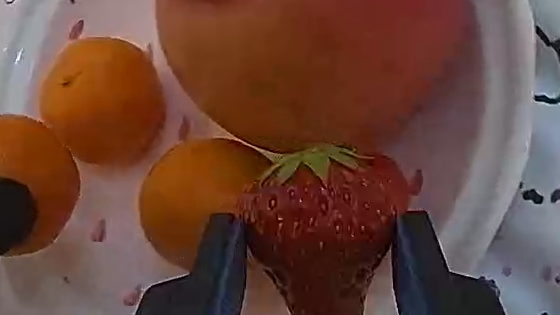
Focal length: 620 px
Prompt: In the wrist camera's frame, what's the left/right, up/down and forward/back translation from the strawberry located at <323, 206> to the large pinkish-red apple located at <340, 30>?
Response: 4 millimeters to the right, 35 millimeters up, 19 millimeters forward

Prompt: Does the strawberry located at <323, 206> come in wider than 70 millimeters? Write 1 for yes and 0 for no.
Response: 0

